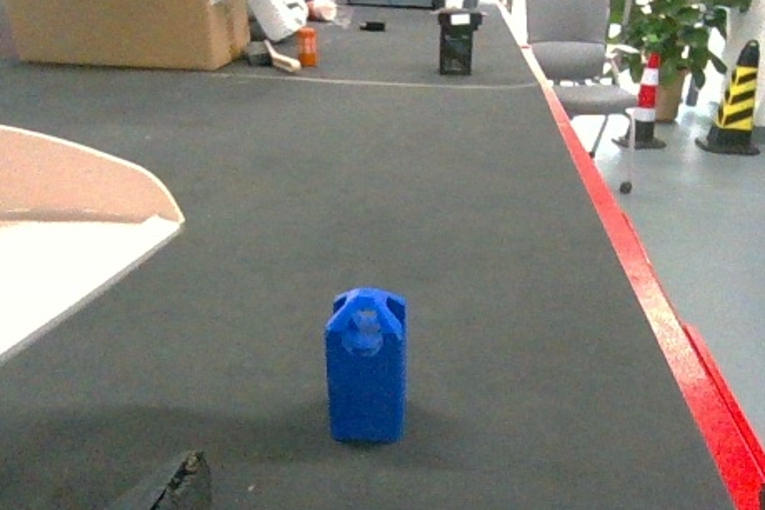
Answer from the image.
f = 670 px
<question>What forward advance puts the fingertips level with the red edge strip near (742, 462)?</question>
<answer>0.248 m.</answer>
<question>Looking at the image, is the red edge strip near (742, 462) situated on the gripper's left or right?</question>
<answer>Right.</answer>
